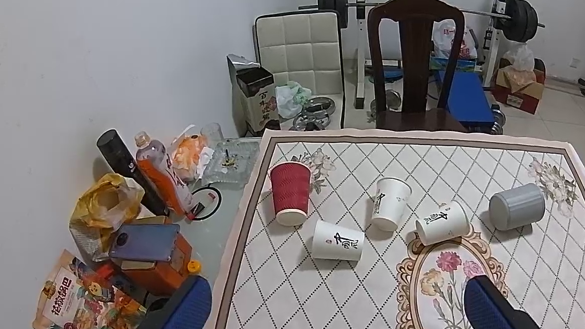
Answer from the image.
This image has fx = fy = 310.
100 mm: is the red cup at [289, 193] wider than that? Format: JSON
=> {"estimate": false}
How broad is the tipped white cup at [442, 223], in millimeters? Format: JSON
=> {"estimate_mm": 61}
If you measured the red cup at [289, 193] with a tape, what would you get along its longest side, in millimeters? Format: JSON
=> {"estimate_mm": 134}
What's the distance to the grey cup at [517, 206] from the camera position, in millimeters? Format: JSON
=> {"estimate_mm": 531}
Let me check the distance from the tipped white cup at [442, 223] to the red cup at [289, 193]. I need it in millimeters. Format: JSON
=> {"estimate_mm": 299}
